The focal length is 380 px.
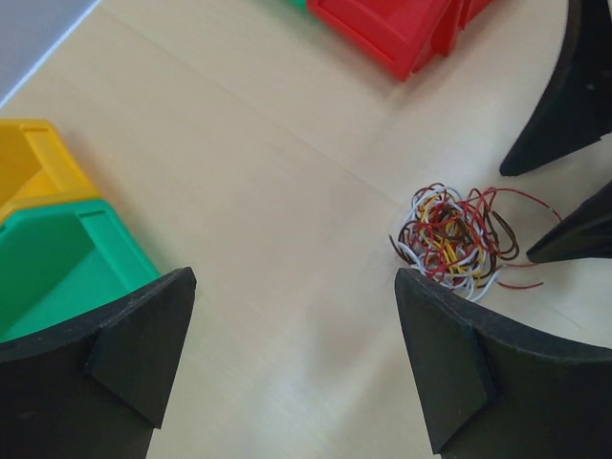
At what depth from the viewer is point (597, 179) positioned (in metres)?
0.266

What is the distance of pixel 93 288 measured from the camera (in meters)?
0.333

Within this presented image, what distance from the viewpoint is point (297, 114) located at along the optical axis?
33.6cm

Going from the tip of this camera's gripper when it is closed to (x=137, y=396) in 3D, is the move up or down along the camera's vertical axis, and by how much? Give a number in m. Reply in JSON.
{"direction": "down", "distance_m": 0.028}

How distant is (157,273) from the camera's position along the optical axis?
0.294 metres

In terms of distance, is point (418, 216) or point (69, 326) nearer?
point (69, 326)

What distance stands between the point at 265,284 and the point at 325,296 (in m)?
0.050

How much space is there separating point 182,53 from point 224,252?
22.4 centimetres

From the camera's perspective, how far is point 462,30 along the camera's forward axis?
32.0 centimetres

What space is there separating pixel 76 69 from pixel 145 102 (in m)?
0.113

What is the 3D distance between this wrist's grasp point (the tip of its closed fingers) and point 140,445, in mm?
75

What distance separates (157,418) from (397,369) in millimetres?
189

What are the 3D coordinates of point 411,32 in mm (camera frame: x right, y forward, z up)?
(90, 325, 178)

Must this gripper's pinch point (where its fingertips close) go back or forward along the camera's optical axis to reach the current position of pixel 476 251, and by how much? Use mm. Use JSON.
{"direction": "forward", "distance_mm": 92}

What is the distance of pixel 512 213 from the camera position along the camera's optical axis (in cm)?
27.3

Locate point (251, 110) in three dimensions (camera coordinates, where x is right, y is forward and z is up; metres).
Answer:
(-0.053, 0.348, 0.116)

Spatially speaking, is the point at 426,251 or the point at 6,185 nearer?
the point at 426,251

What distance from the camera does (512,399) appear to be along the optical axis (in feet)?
0.218

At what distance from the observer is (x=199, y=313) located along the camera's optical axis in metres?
0.307

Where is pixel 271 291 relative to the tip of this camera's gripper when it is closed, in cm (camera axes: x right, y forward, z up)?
(-2.4, 14.9, -2.9)

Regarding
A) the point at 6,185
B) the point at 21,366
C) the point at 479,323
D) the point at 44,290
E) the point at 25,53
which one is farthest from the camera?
the point at 25,53

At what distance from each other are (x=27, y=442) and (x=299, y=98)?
32.0cm

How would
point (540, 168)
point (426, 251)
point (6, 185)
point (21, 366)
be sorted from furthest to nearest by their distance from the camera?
point (6, 185), point (540, 168), point (426, 251), point (21, 366)

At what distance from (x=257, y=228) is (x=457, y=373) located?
24.2 cm

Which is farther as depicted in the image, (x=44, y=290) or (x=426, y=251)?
(x=44, y=290)

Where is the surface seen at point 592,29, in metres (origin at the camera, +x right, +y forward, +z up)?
(0.141, 0.185, 0.103)

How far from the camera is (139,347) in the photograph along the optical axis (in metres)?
0.102
